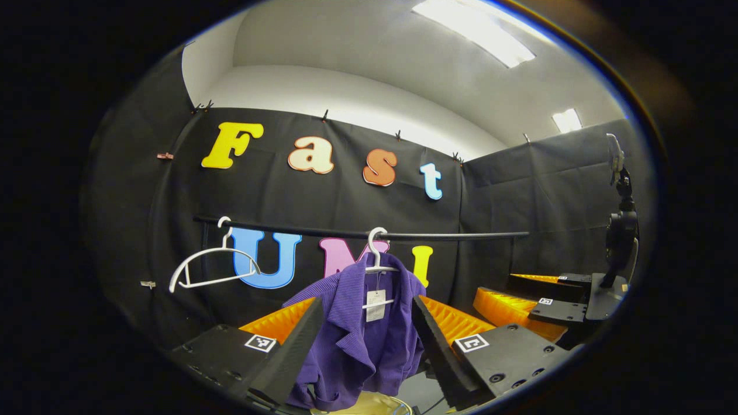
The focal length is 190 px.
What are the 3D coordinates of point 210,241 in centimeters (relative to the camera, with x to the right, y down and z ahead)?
(-68.3, 16.3, 57.6)

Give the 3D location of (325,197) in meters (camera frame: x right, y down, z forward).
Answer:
(-0.204, -0.052, 0.859)

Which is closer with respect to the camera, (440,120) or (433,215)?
(433,215)

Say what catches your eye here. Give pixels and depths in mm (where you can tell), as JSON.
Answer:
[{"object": "purple jacket", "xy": [351, 342], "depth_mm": 236}, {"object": "empty white hanger", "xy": [210, 269]}, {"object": "laundry hamper", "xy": [359, 408]}, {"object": "black rail", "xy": [450, 236], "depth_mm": 366}]

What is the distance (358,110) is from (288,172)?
1.414m

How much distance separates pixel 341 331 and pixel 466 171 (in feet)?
4.874

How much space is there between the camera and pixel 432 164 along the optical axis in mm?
1239

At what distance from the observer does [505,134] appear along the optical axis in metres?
2.460

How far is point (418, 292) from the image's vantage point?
417 millimetres

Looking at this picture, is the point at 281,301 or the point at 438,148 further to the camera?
the point at 438,148

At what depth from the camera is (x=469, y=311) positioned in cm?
87.2

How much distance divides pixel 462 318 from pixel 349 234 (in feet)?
0.991

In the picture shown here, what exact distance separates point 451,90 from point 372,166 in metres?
2.165

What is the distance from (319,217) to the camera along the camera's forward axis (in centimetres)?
82.0

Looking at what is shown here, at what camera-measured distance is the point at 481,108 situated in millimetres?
2081

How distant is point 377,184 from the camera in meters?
0.998

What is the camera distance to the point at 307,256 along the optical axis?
0.749 metres

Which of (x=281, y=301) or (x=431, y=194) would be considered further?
(x=431, y=194)
